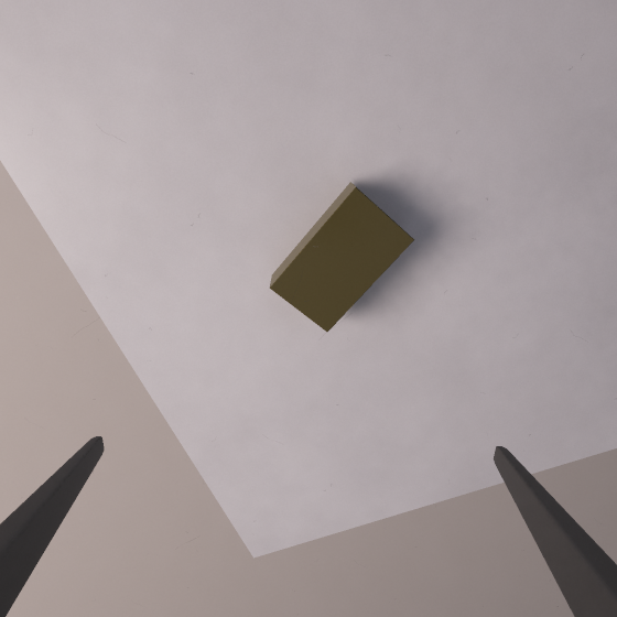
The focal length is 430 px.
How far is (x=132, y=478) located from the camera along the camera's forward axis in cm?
31.0

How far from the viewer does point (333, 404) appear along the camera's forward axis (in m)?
0.289

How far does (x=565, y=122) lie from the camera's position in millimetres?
225

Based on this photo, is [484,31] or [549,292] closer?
[484,31]

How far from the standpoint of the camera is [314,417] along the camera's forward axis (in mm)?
292

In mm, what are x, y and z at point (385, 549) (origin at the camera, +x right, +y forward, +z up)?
(61, 343, -193)

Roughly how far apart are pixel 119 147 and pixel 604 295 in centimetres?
29.3

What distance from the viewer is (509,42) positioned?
0.211m

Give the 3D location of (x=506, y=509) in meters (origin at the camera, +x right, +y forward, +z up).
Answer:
(0.152, 0.330, -0.155)

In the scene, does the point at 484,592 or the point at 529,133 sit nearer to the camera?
the point at 529,133

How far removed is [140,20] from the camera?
0.669ft

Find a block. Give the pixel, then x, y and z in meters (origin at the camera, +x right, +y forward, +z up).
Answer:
(339, 258), at (0.017, 0.226, 0.026)

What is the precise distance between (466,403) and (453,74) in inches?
7.89

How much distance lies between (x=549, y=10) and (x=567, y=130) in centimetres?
5.7

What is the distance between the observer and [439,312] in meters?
0.265

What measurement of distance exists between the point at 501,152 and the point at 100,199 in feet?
0.718

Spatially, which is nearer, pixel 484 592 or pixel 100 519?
pixel 100 519

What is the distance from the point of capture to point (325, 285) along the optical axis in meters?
0.231
